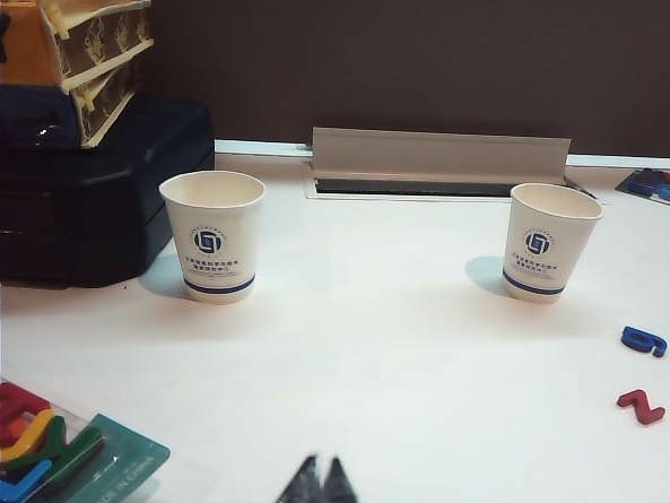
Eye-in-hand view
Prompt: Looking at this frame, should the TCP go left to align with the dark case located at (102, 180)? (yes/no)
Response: yes

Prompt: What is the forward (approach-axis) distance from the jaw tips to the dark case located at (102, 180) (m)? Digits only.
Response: 0.289

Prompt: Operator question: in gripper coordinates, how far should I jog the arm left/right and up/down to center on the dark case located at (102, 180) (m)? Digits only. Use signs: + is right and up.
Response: (-0.186, -0.042)

